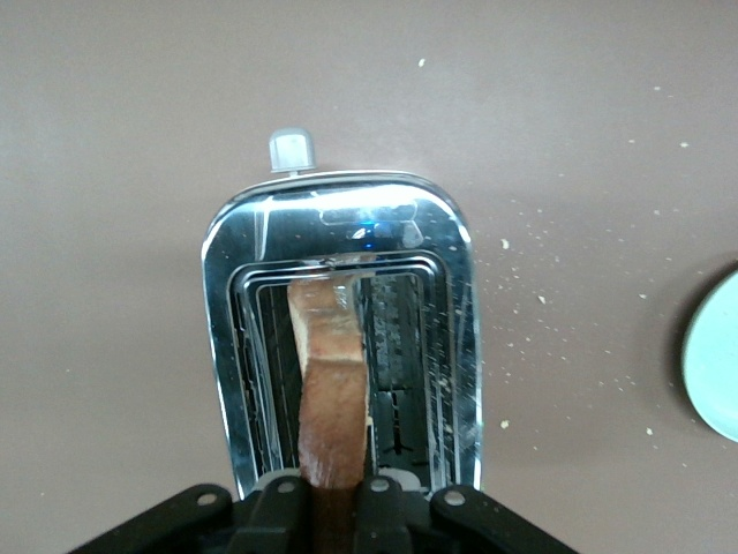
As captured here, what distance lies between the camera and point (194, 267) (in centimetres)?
42.2

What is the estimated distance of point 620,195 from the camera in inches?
16.16

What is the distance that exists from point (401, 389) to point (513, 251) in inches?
8.23

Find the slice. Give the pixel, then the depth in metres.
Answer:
(332, 404), 0.128 metres

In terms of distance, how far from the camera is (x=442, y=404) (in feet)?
0.839

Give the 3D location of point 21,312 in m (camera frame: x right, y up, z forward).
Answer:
(-0.342, -0.029, 0.431)

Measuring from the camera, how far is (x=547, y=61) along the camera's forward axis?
387 mm

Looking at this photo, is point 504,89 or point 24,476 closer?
point 504,89

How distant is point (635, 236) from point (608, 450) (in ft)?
0.738

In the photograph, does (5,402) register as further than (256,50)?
Yes

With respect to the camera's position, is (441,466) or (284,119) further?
(284,119)

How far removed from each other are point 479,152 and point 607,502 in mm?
395

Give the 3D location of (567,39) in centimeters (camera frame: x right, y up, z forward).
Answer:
(16.9, 20.9, 38.3)

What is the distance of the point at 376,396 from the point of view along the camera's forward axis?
0.928 feet

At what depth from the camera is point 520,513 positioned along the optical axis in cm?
48.0

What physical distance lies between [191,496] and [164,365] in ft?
1.217

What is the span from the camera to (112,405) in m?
0.452

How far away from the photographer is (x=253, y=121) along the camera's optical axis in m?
0.395
